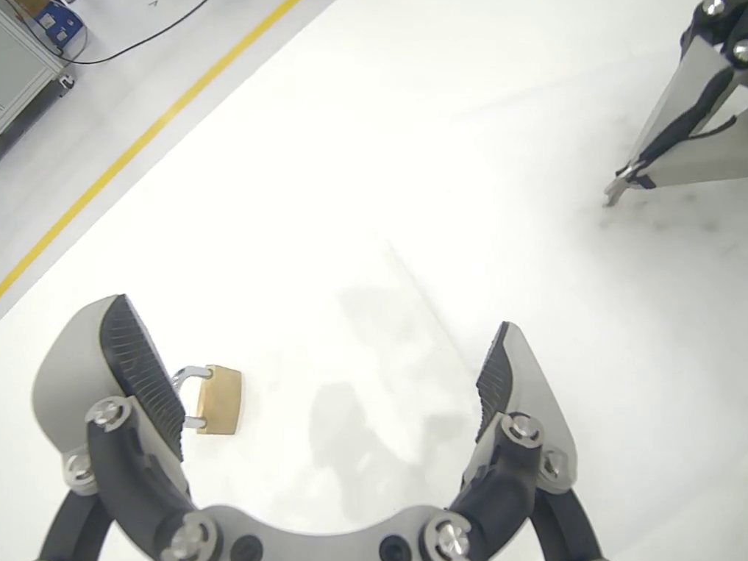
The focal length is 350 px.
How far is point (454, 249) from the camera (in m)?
0.237
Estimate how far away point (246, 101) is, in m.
0.369
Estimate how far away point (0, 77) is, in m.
2.087
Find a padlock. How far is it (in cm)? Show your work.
Pixel: (220, 392)
Endpoints: (206, 367), (206, 434)
Size in pixels = 434 - 367 = 67 px
Real size ≈ 4.3 cm
Depth = focal length · real size / size in pixels = 350 · 4.3 / 67 = 22.5 cm
